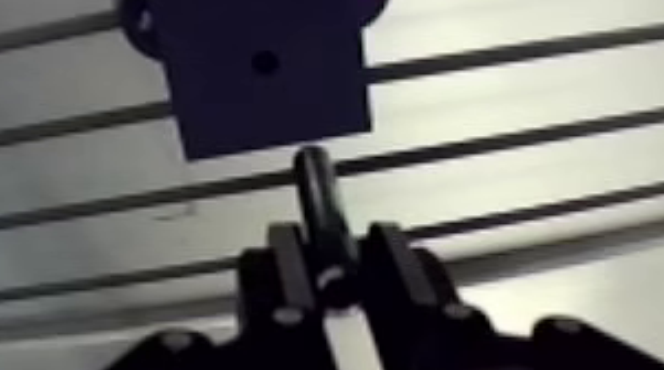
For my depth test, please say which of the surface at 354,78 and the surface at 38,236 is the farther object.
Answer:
The surface at 38,236
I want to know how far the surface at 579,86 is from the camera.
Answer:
About 41.8 centimeters
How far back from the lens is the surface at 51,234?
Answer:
About 42.6 centimeters
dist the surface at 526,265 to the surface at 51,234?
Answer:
About 26.1 centimeters
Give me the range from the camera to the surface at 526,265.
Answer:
About 47.0 centimeters
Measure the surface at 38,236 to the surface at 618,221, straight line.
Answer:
About 32.6 centimeters
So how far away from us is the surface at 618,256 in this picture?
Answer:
About 47.2 centimeters
